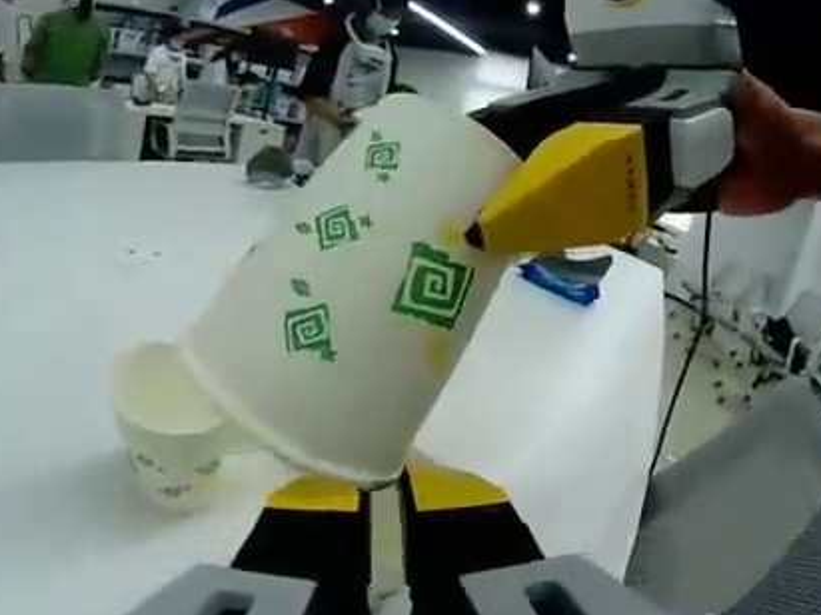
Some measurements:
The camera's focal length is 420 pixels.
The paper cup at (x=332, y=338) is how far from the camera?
Around 83 millimetres.
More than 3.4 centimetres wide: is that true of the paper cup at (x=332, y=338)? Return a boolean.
True
